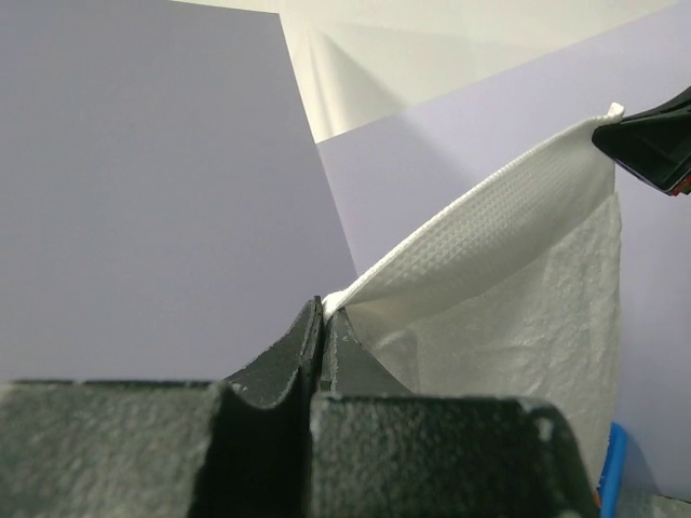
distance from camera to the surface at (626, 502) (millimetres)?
About 831 millimeters
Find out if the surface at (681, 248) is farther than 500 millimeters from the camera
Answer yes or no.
Yes
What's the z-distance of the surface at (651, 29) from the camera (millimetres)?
About 609 millimeters
